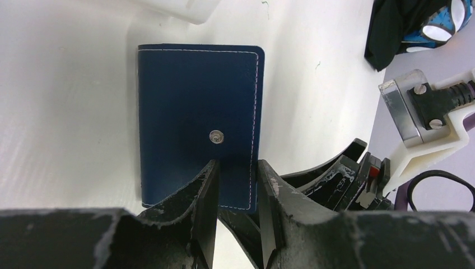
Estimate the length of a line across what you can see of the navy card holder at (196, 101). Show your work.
Real span: about 7.5 cm
Edges: (138, 123), (260, 130)
Apparent span = sqrt((260 - 138)^2 + (130 - 123)^2) = 122 px
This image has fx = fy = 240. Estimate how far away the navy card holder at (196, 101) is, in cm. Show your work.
Distance = focal length * real span / apparent span = 240 * 7.5 / 122 = 14.8 cm
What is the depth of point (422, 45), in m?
0.637
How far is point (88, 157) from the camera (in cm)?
13.9
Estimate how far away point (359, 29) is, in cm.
43.7
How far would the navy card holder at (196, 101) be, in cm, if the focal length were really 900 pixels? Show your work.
Distance = focal length * real span / apparent span = 900 * 7.5 / 122 = 55.3 cm
